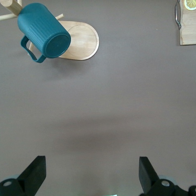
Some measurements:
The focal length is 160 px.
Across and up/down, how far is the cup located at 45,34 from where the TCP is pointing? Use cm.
Slide 11.0 cm to the left and 18.2 cm up.
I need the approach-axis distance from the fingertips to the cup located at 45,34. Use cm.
About 17.8 cm.
